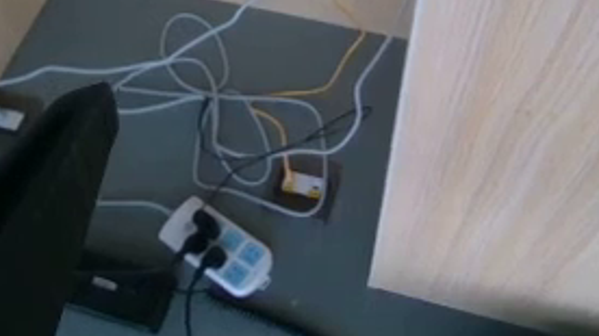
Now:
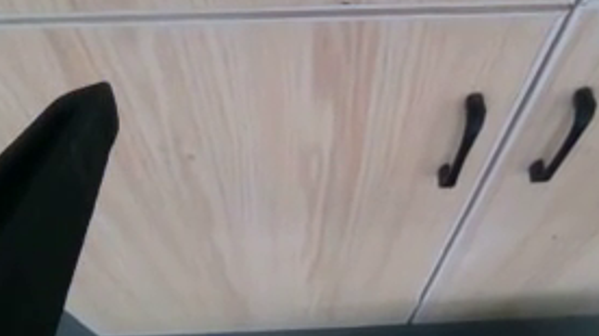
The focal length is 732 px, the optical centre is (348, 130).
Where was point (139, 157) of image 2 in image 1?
out of view
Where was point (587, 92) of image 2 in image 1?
out of view
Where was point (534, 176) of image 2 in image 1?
out of view
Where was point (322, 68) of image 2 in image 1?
out of view
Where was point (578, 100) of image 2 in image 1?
out of view
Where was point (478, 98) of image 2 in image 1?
out of view
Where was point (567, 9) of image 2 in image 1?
out of view
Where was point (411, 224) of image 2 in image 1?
out of view
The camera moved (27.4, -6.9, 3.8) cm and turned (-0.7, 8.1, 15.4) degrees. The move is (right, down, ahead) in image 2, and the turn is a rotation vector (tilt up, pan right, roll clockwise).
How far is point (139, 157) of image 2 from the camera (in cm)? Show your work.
Same point in image 1: out of view, so can't triangulate
Estimated depth ≈ 51.2 cm
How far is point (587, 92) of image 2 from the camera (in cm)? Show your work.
Same point in image 1: out of view, so can't triangulate
Estimated depth ≈ 46.3 cm
